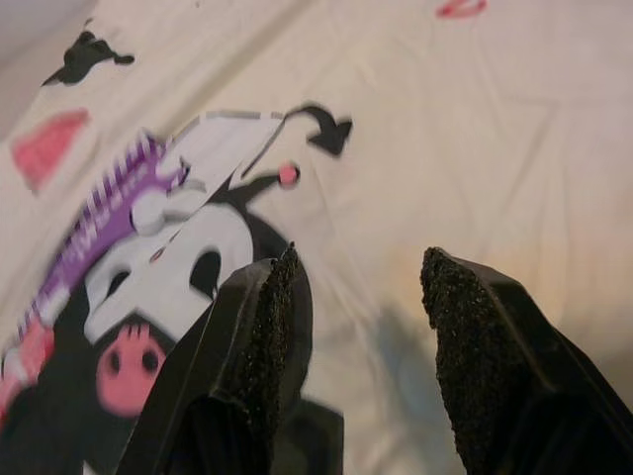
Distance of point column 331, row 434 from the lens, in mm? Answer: about 148mm
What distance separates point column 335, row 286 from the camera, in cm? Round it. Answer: about 16cm
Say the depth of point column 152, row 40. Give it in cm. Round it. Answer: about 41cm
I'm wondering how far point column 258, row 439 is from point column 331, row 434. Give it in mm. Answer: about 90mm
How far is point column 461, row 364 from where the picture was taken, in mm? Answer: about 82mm
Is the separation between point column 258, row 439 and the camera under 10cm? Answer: yes
